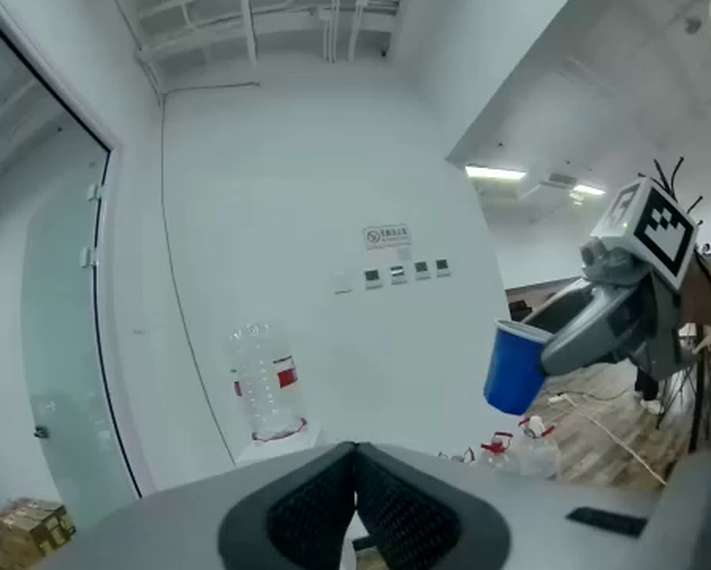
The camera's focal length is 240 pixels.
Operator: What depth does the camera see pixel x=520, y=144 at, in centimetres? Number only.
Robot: 288.8
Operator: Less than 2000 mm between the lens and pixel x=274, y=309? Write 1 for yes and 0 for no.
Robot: 1
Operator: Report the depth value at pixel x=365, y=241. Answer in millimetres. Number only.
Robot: 1225
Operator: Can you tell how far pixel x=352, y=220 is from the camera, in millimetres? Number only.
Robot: 1239
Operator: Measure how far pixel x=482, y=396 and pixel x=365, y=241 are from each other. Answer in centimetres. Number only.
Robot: 107.1
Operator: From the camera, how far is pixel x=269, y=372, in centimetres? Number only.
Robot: 76.1
